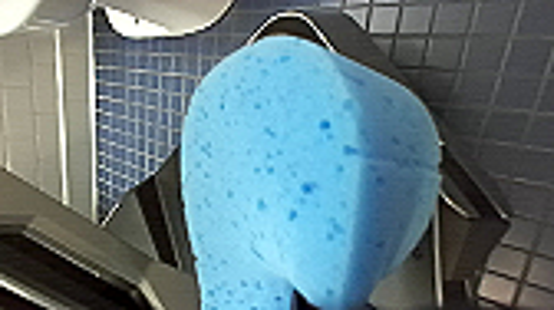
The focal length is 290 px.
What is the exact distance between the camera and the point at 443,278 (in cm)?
24.1

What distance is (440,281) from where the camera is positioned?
238mm

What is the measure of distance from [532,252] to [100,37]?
128.6 centimetres

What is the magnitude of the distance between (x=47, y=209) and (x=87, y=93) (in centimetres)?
93.3

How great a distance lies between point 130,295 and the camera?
1.010 feet

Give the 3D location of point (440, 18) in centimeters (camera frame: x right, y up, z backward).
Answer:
(27.7, 22.6, -46.4)

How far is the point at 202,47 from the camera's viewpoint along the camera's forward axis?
0.74 meters

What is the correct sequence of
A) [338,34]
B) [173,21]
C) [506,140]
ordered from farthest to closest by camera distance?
[173,21], [506,140], [338,34]

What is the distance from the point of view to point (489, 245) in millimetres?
278

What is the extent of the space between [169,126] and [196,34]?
0.910 ft

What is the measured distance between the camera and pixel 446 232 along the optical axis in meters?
0.24

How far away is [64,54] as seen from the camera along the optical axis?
3.116ft

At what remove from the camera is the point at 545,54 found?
0.40 meters

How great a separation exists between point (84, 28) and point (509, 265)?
1.31 m

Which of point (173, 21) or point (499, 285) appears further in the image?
point (173, 21)

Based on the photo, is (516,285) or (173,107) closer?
(516,285)

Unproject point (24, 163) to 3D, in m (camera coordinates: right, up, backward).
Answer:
(-0.792, -0.018, -0.927)
